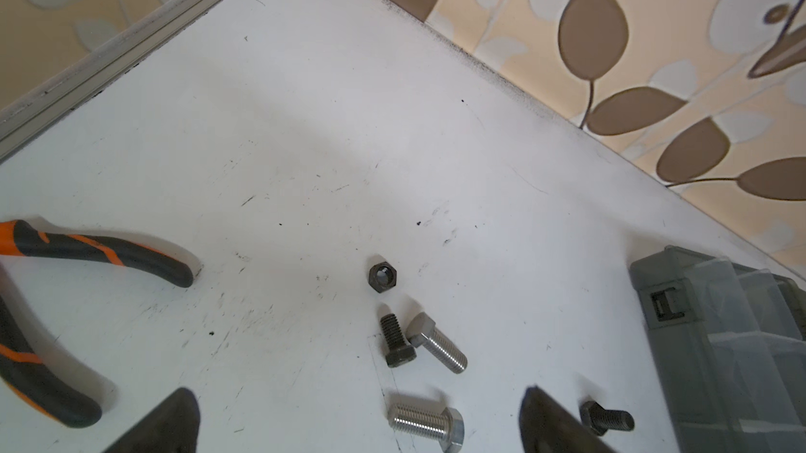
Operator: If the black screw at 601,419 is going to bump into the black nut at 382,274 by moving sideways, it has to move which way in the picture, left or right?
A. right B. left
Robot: B
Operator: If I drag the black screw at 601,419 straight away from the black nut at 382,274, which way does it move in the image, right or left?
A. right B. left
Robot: A
